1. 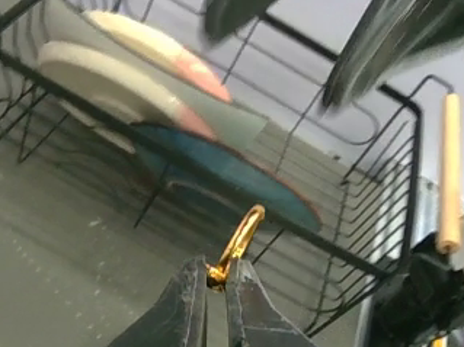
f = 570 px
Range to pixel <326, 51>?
About 74.3cm.

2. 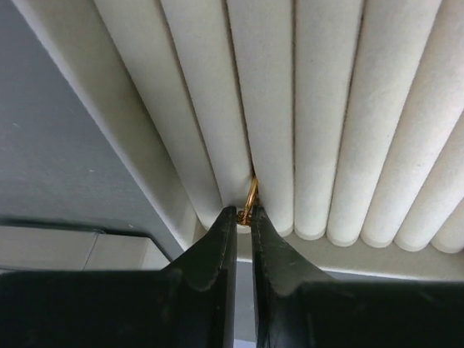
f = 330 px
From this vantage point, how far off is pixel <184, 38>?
About 8.1cm.

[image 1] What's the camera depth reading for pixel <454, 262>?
About 54.9cm.

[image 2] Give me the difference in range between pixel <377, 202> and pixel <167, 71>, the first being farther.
About 3.2cm.

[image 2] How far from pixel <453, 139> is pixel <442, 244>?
About 6.5cm.

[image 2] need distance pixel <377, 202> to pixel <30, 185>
About 19.3cm.

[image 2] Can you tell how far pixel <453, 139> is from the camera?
About 9.1cm.

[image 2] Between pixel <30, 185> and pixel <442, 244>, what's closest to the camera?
Pixel <442, 244>.

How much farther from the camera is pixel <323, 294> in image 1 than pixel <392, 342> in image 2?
63.0cm.

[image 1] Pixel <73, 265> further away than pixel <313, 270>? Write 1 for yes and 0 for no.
0

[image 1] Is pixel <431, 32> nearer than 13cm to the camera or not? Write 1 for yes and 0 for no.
0

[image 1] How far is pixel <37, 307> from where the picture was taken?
About 50.0cm.

